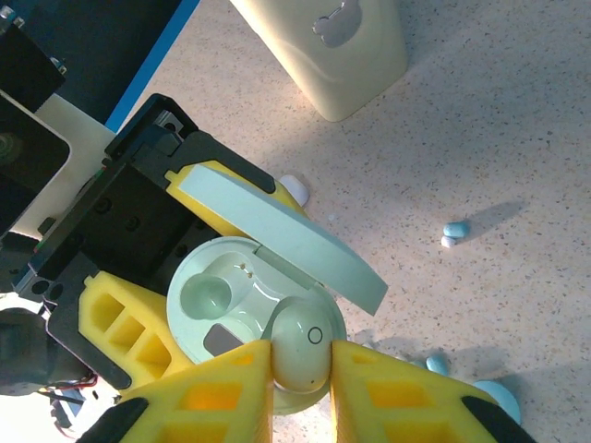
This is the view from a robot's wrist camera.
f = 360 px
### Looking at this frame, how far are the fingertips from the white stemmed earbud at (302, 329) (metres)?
0.013 metres

